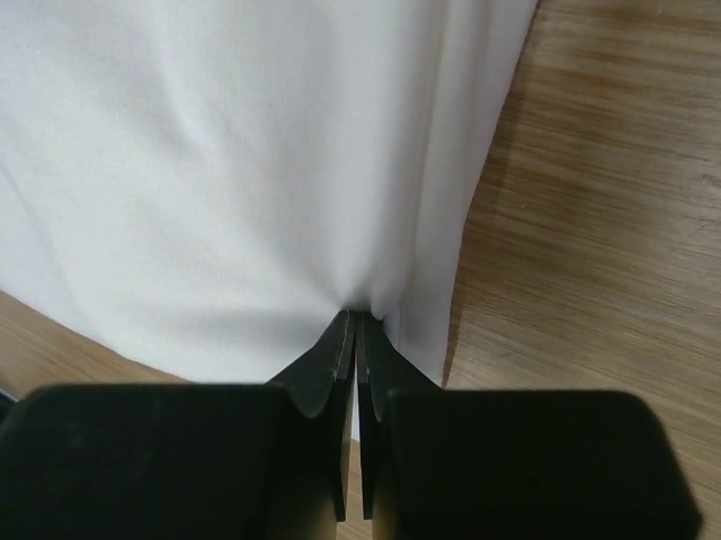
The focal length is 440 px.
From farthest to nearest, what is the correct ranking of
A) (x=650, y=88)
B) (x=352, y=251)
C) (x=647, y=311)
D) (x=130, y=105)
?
(x=130, y=105), (x=352, y=251), (x=647, y=311), (x=650, y=88)

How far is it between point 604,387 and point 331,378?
85mm

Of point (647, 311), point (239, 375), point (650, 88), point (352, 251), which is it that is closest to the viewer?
point (650, 88)

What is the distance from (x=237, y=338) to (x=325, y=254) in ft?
0.211

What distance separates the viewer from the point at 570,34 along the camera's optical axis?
0.294ft

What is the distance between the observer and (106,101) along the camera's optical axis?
0.168m

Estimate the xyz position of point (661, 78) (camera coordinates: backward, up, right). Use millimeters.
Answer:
(-86, 38, 59)

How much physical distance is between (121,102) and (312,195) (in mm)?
88

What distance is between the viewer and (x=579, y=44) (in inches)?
3.53

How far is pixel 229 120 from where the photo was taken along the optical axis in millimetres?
142

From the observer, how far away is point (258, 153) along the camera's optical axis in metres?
0.143

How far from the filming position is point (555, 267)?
11.5 centimetres

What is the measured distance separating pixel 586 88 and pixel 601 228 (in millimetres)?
33

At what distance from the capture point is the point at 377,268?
0.139 meters

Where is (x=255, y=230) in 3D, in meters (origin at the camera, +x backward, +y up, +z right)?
(-0.158, 0.014, -0.038)

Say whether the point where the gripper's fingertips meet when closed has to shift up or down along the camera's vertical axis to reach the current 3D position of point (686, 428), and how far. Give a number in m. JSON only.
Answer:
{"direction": "down", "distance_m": 0.026}

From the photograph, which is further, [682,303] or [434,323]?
[434,323]

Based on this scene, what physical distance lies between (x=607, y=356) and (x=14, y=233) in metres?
0.294

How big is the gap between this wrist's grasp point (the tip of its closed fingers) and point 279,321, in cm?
3.7

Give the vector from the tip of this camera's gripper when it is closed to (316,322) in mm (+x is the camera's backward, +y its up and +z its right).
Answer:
(-14, -2, -14)

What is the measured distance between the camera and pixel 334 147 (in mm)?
129

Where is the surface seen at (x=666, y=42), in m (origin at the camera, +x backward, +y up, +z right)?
(-0.083, 0.043, 0.058)

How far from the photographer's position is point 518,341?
0.132 meters

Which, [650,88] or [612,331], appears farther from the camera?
[612,331]

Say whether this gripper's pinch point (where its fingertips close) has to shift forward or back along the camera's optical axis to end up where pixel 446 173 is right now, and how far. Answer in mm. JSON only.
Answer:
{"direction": "back", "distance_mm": 32}

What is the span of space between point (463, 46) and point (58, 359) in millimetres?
357

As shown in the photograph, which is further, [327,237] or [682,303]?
[327,237]
